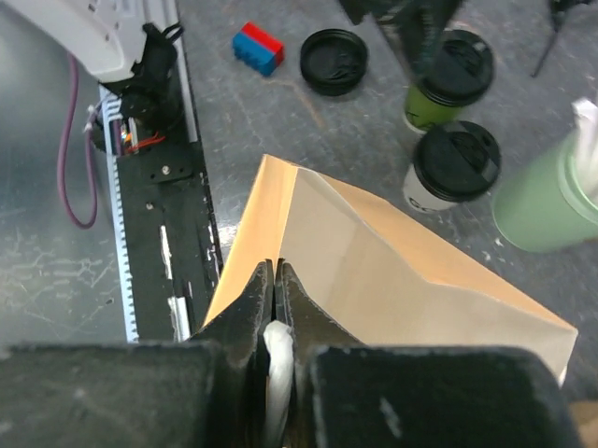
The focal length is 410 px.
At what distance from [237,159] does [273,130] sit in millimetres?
64

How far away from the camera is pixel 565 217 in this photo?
0.413m

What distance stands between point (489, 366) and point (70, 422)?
3.3 cm

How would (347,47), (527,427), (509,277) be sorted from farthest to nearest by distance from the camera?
(347,47)
(509,277)
(527,427)

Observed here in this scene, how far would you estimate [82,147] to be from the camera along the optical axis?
551 millimetres

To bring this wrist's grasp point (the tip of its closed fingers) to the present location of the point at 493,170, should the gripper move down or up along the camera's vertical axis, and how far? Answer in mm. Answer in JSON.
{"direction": "up", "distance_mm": 72}

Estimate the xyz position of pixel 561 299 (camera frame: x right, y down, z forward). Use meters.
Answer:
(0.323, 0.093, 0.511)

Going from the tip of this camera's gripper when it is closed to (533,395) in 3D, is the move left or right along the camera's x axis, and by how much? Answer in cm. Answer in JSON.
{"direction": "right", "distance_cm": 2.7}

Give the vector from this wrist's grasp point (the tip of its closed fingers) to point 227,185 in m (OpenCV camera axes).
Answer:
(-0.088, -0.070, 0.393)

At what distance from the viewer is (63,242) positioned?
520 mm

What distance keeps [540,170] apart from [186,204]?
0.417m

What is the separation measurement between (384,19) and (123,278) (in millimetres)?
434

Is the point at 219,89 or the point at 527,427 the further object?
the point at 219,89

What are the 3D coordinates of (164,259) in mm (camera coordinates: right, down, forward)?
(-174, 45, 514)

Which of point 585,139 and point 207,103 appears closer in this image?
point 585,139

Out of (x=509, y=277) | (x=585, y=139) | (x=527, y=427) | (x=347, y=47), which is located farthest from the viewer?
(x=347, y=47)

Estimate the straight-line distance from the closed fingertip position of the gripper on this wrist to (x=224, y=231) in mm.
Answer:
389

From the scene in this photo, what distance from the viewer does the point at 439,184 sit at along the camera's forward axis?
422 millimetres

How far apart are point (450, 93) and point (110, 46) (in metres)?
0.352

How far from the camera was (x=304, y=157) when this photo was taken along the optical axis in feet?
1.810

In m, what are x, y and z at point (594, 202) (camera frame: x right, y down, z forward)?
(0.266, -0.020, 0.375)

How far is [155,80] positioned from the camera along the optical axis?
1.419ft

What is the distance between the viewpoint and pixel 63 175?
54.0cm

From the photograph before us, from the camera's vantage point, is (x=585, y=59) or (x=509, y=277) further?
(x=585, y=59)

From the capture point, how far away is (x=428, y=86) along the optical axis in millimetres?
450

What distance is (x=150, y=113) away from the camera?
47.6 cm

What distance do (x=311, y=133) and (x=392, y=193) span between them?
0.138m
